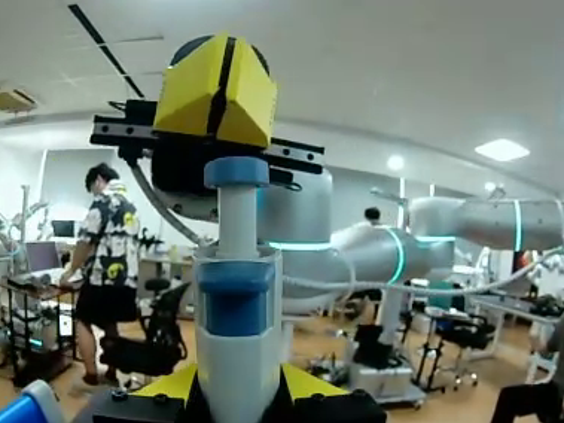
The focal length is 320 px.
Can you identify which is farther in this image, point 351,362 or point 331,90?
point 331,90

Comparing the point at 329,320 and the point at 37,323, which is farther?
the point at 329,320

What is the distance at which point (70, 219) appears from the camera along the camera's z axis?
479.9 cm

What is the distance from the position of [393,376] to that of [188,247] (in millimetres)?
3203

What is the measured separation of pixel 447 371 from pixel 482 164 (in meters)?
3.23

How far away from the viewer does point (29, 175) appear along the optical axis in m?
4.64

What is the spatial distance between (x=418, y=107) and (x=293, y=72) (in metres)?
1.39

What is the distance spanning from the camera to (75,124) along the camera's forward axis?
360.9cm

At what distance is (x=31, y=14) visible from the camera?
4.542ft

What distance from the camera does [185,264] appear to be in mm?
3964

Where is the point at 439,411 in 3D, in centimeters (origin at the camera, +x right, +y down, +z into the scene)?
(129.0, 146.6, 185.9)

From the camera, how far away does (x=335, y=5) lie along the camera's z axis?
67.17 inches

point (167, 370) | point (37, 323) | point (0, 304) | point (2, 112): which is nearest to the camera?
point (167, 370)

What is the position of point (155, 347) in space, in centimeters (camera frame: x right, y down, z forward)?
(-70.3, 76.6, 156.2)

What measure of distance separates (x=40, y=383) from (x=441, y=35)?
251.0 cm

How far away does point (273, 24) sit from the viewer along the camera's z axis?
198.5cm

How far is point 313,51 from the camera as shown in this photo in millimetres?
2316

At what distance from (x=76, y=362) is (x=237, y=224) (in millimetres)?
2701

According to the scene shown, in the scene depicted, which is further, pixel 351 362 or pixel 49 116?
pixel 49 116

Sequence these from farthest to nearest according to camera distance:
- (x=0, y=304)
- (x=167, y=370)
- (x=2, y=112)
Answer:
(x=2, y=112)
(x=0, y=304)
(x=167, y=370)

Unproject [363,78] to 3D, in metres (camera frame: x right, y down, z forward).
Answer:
(0.775, -1.227, 2.665)

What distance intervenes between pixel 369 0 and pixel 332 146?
2913mm

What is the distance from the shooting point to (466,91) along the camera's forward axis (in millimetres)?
2443
